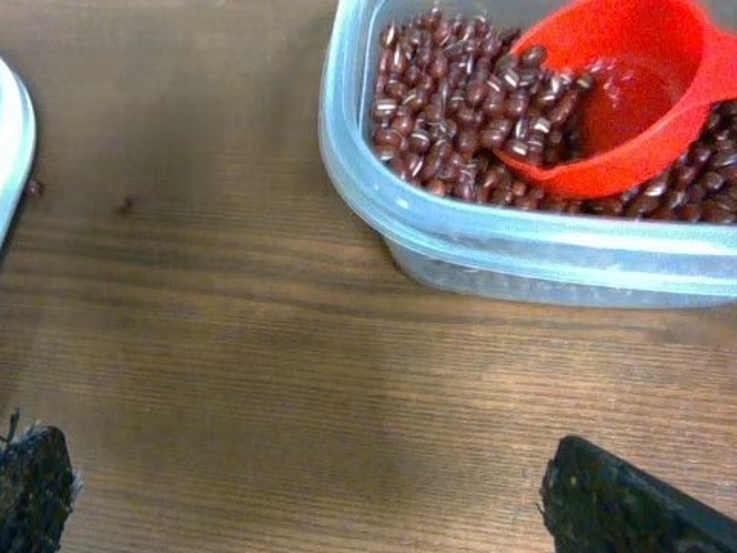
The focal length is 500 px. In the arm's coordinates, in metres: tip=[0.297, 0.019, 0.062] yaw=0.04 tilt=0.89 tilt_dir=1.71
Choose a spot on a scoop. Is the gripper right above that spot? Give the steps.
Scoop: pixel (679, 66)
Spot straight below the gripper: (341, 482)
Gap right in the picture ≈ 0.095 m
Gap up in the picture ≈ 0.095 m
Picture right, in the arm's axes = (cos(yaw), sin(yaw)) = (cos(0.04), sin(0.04)) = (0.999, 0.040)
Picture up, in the arm's axes = (-sin(yaw), cos(yaw)) = (-0.040, 0.999)
Move = gap right × picture right + gap up × picture up = 0.095 × (0.999, 0.040) + 0.095 × (-0.040, 0.999) = (0.091, 0.099) m
Goal = tip + move = (0.297, 0.019) + (0.091, 0.099) = (0.388, 0.118) m
Length of the move = √(0.091² + 0.099²) = 0.134 m
Lined up (within 0.02 m)? 0.134 ≥ 0.02, so no
